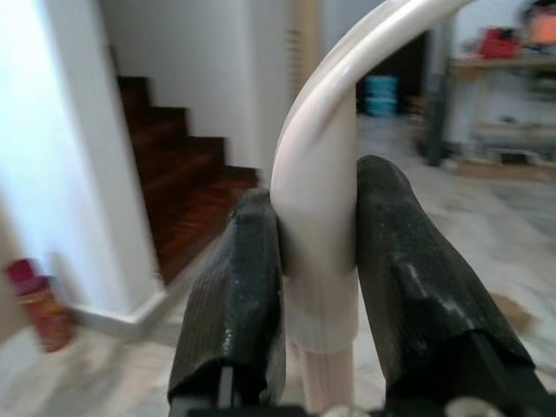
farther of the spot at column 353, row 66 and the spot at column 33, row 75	the spot at column 33, row 75
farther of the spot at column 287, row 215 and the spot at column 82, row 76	the spot at column 82, row 76
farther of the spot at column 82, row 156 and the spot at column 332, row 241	the spot at column 82, row 156
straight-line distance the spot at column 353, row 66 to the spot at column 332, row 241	3.8 cm
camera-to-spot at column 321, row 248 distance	8.1 cm
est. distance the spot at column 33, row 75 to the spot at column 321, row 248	108.1 cm
